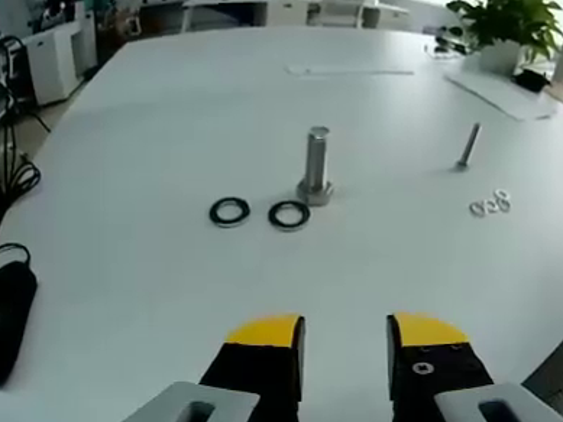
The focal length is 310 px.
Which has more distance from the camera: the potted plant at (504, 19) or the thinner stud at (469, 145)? The potted plant, by depth.
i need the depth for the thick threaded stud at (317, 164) About 25.2 centimeters.
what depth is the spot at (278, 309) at Looks like 20.0 centimeters.
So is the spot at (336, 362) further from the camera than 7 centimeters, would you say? Yes
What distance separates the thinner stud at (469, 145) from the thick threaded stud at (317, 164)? About 19.2 centimeters.
